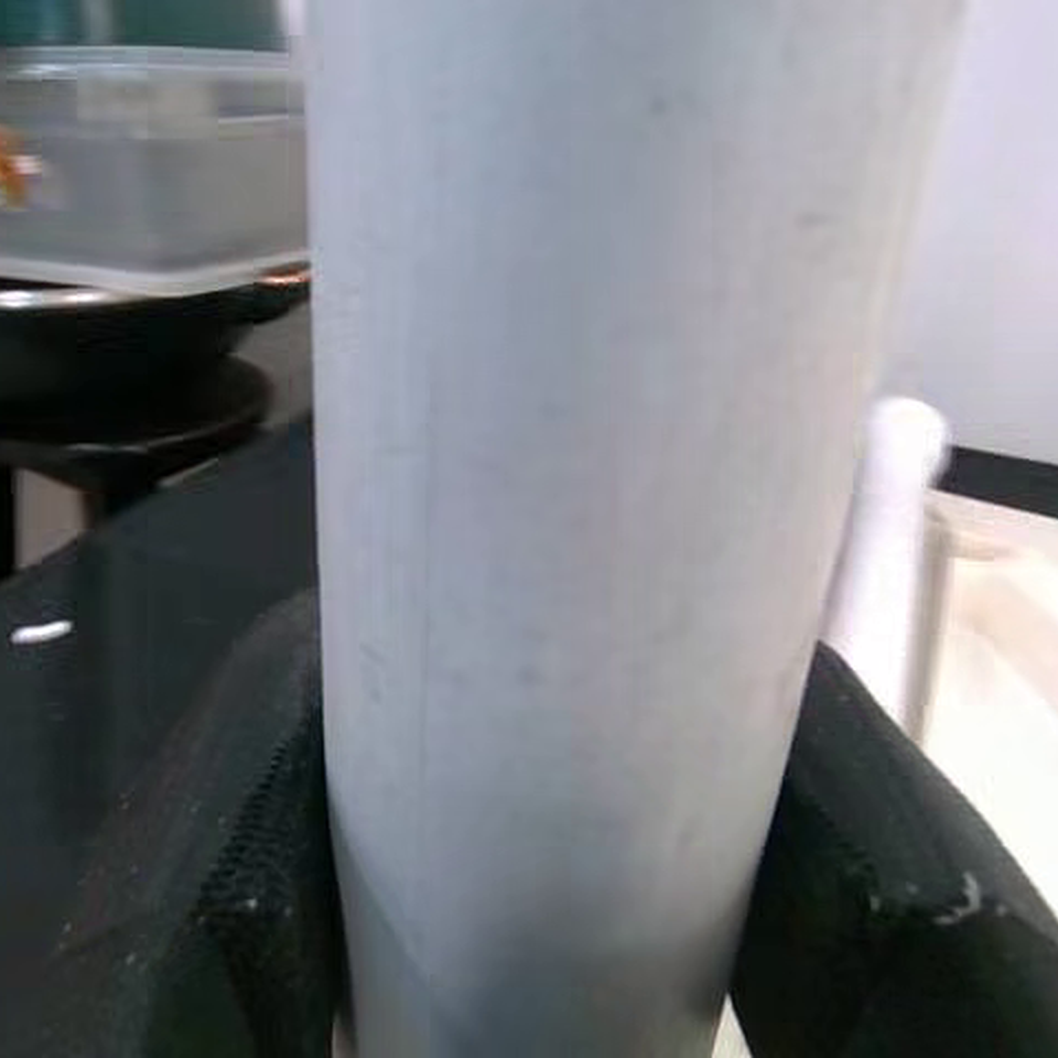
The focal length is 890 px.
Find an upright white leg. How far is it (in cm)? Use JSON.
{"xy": [596, 508], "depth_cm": 5.1}
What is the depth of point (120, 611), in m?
0.364
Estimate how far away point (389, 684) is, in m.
0.057
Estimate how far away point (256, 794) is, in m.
0.061
